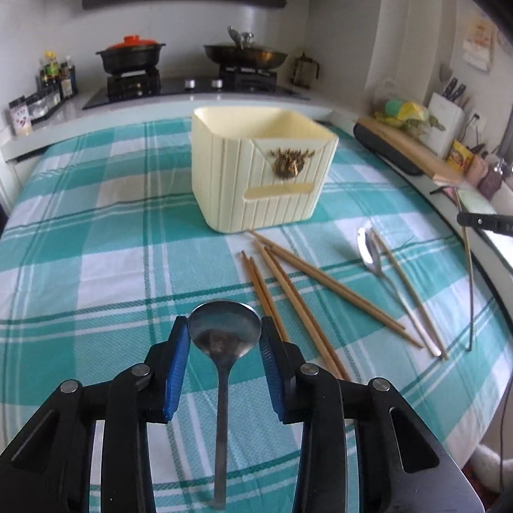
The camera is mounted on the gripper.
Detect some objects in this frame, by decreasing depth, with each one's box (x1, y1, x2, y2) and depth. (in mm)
glass kettle: [291, 52, 320, 89], 879 mm
seasoning bottle: [60, 62, 74, 99], 674 mm
black gas stove: [83, 67, 309, 110], 640 mm
black pot: [204, 45, 287, 70], 620 mm
wooden chopstick: [241, 251, 288, 342], 239 mm
cream plastic box: [191, 107, 338, 233], 235 mm
wooden chopstick: [254, 241, 343, 379], 198 mm

